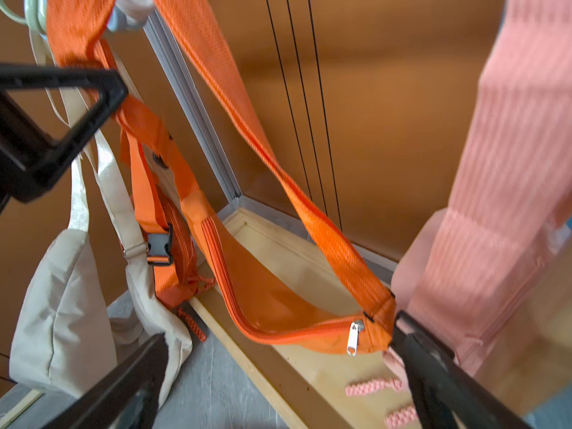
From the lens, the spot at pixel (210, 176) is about 29.7 in away.
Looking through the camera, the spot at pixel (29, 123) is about 5.7 in away.
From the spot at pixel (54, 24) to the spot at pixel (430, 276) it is 11.0 in.
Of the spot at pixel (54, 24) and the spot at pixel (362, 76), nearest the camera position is the spot at pixel (54, 24).
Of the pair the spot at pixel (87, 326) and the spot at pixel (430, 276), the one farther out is the spot at pixel (87, 326).
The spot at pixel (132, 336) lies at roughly 17.9 in from the camera.
